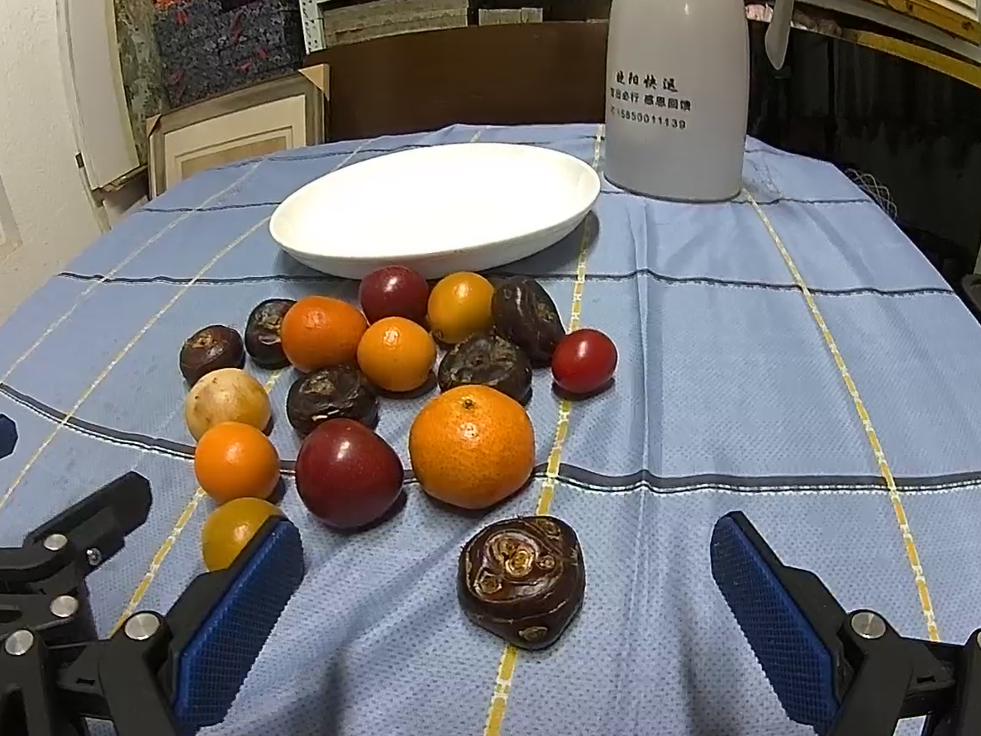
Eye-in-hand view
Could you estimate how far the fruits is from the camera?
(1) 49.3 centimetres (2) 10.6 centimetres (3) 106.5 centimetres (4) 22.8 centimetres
(4) 22.8 centimetres
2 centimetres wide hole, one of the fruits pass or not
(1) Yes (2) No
(2) No
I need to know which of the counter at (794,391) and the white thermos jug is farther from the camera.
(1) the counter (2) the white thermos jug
(2) the white thermos jug
